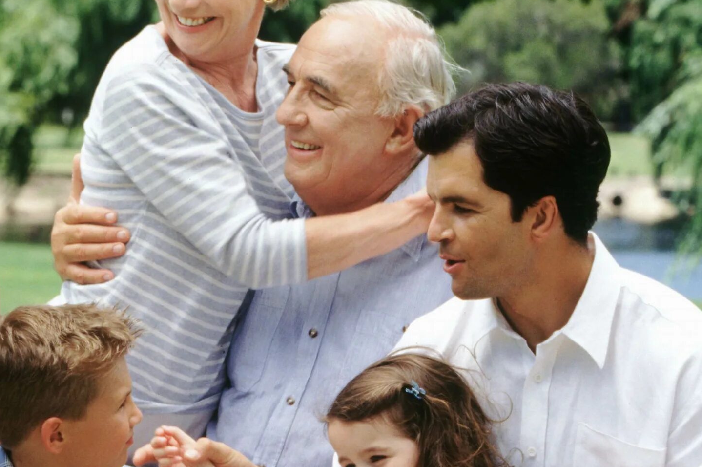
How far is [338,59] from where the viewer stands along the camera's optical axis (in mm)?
3783

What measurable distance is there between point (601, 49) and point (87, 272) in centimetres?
4225

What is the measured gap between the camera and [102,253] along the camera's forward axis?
385 centimetres

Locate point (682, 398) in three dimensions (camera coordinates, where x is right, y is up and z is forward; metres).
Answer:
(0.67, -0.34, 3.26)

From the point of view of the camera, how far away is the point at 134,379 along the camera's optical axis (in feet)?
12.5

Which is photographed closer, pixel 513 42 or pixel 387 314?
pixel 387 314

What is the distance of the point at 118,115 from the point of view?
12.6 feet

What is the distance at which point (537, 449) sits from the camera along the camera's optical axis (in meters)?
3.37

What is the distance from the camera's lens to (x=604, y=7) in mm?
41536

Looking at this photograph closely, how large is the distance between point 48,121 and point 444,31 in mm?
19481

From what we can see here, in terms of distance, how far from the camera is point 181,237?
3.84 m

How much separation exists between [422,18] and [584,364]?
44.9 inches

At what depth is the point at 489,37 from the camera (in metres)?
46.8

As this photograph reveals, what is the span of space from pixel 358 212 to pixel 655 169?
1916 cm

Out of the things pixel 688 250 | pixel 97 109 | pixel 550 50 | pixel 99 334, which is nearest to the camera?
pixel 99 334

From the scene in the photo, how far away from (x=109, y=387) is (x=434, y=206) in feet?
2.96

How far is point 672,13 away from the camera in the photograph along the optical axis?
2404cm

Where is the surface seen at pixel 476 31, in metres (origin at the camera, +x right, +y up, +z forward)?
(3.59, 5.78, 46.35)

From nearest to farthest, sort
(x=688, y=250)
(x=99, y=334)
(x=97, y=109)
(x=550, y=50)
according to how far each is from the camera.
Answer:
(x=99, y=334), (x=97, y=109), (x=688, y=250), (x=550, y=50)

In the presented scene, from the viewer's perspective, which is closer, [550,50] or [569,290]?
[569,290]

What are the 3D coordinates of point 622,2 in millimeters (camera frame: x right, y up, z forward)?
(6592, 5613, 39625)

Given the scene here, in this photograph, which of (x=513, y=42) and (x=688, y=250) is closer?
(x=688, y=250)

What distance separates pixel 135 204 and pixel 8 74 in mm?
24172
